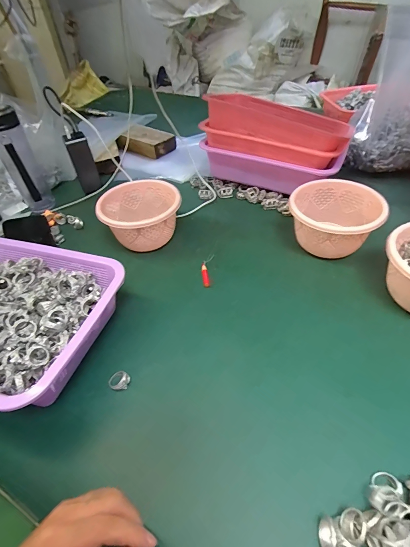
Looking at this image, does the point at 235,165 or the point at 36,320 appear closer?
the point at 36,320

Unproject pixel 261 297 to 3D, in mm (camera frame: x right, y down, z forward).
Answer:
(93, 40, 486)

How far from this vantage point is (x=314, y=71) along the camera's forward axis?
1852 millimetres

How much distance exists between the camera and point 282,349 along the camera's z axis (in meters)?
0.431

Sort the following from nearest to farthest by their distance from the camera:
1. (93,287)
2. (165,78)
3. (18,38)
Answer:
(93,287) → (18,38) → (165,78)

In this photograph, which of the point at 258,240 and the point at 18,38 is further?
the point at 18,38

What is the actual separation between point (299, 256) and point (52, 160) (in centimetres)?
64.1

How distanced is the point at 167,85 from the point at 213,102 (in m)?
1.790

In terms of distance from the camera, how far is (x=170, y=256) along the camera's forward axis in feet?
1.867

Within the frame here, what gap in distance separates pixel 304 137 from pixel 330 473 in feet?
2.308

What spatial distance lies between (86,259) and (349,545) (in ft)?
1.406

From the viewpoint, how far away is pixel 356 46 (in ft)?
5.711

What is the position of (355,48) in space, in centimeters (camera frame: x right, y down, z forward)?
(89.0, -132.7, 174.5)

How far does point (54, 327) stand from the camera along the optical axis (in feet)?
1.162

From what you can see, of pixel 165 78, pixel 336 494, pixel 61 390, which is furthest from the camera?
pixel 165 78

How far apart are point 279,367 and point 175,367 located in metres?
0.145

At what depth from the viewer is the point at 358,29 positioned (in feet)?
5.516

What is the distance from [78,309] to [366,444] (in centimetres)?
39.0

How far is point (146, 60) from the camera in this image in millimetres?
2087

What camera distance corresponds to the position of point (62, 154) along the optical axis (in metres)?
0.771

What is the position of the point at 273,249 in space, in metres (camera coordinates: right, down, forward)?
(0.130, -0.045, 0.563)

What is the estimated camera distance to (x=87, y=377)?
38.6 centimetres

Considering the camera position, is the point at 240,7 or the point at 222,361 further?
the point at 240,7
